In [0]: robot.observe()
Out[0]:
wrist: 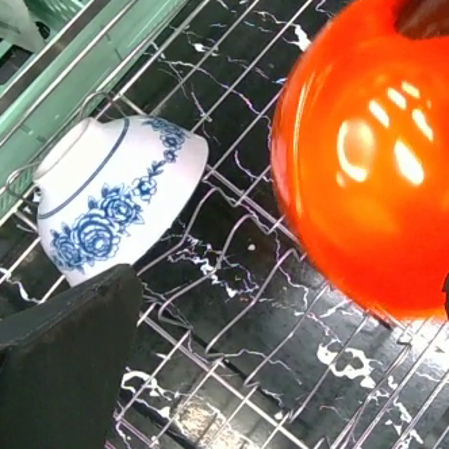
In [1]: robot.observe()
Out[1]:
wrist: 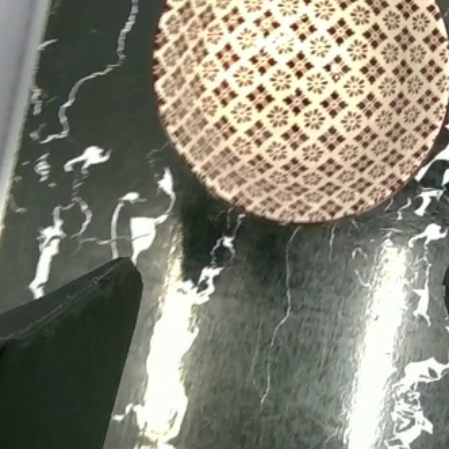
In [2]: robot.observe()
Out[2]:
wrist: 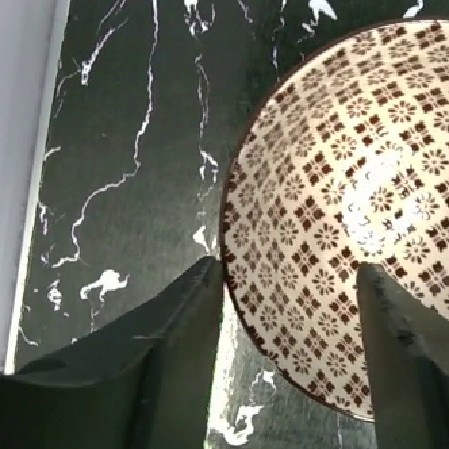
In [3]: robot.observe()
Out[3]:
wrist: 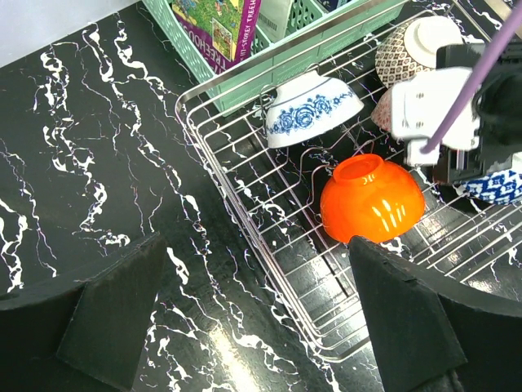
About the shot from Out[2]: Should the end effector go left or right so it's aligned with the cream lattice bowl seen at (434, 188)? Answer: Right
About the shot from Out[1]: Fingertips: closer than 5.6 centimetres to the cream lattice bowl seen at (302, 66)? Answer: No
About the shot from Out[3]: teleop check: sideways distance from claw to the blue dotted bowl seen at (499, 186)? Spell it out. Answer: Right twenty-seven centimetres
